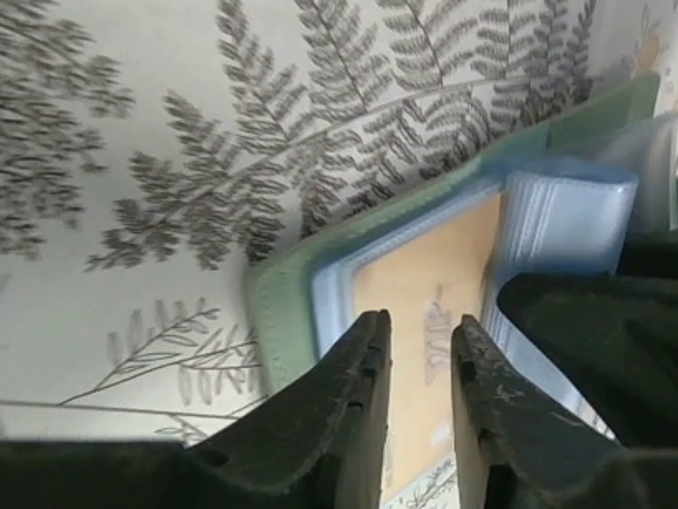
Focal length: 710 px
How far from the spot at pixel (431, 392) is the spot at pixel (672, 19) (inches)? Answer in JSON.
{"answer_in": 6.0}

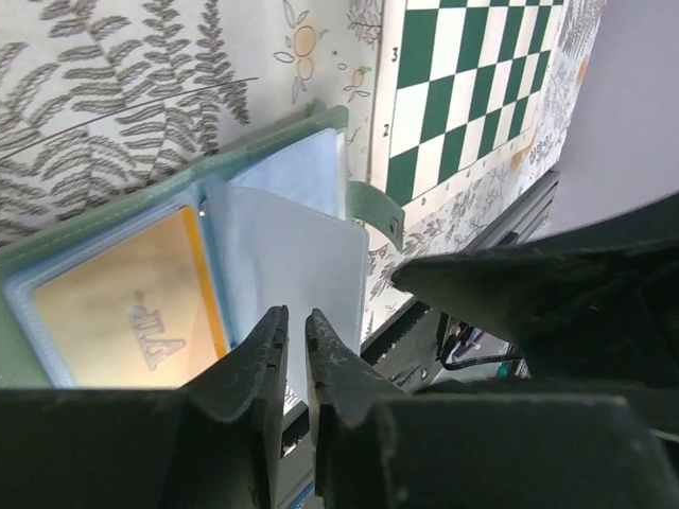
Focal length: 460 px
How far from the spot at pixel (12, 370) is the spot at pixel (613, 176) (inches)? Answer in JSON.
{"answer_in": 30.1}

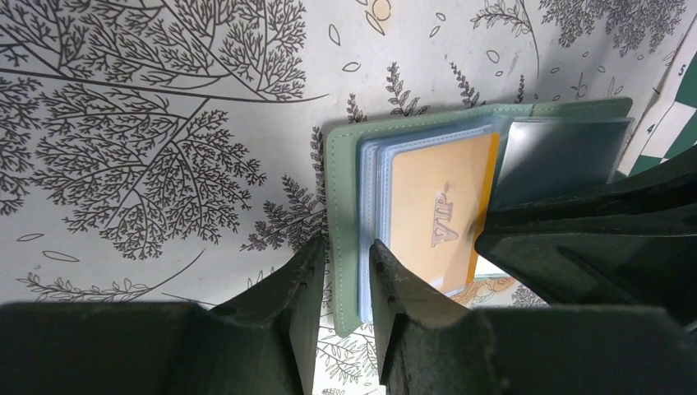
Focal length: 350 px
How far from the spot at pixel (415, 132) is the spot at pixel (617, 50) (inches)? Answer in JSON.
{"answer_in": 5.2}

